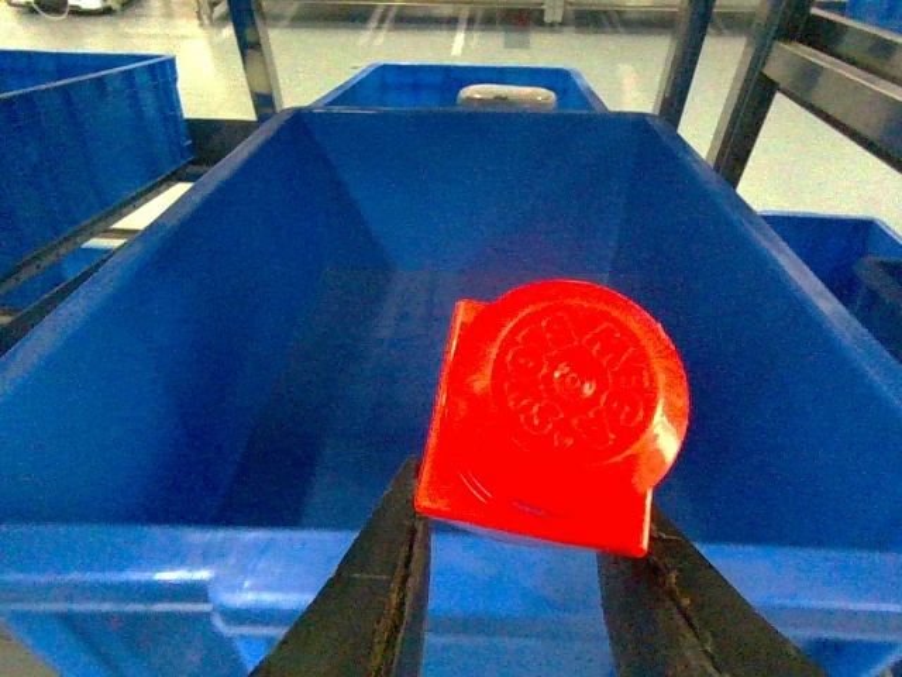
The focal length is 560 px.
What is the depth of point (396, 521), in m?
0.076
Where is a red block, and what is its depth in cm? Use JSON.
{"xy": [557, 415], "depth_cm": 6.8}
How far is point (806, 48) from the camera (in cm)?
74.4
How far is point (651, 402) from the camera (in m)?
0.073
